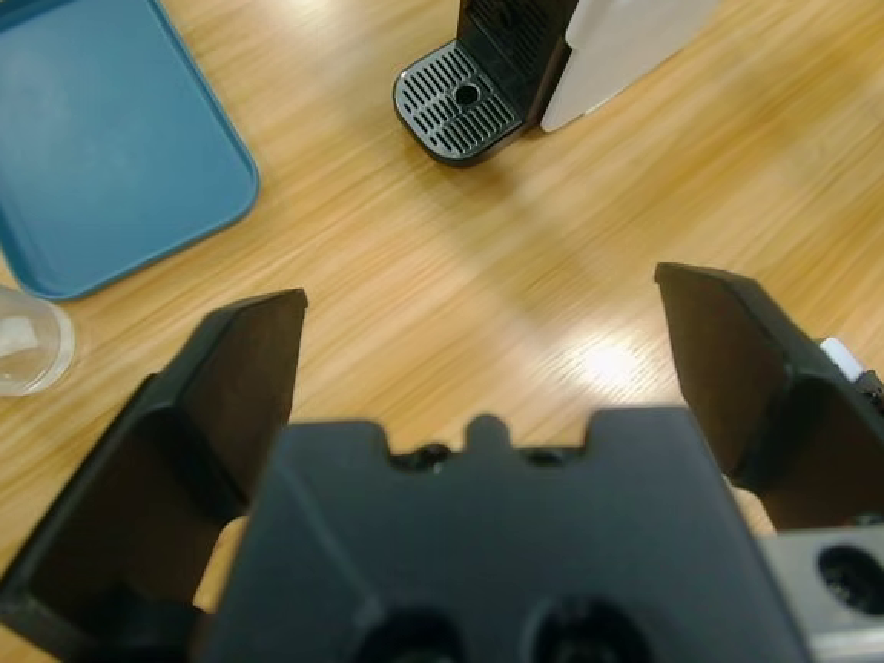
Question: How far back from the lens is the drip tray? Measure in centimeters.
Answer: Around 34.2 cm.

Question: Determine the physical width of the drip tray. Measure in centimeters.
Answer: Around 7.3 cm.

